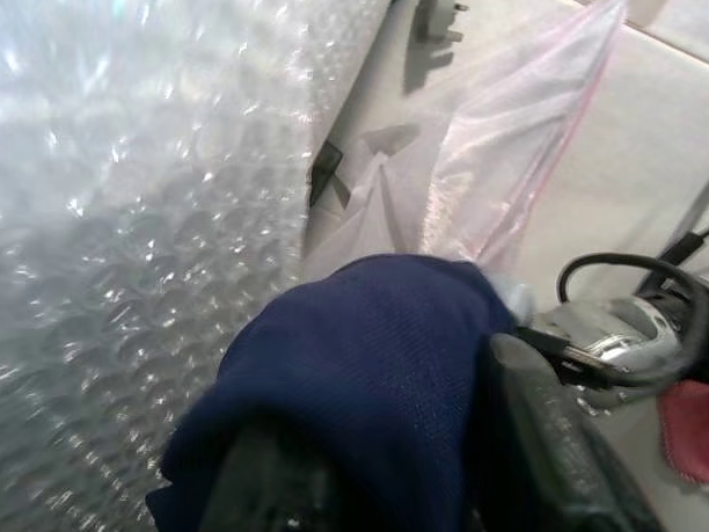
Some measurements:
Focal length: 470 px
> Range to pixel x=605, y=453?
About 2.4in.
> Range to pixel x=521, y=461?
About 2.5in.
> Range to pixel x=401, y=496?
About 2.4in.
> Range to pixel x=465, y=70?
About 16.2in.
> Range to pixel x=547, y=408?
About 2.6in.
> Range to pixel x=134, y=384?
About 4.3in.
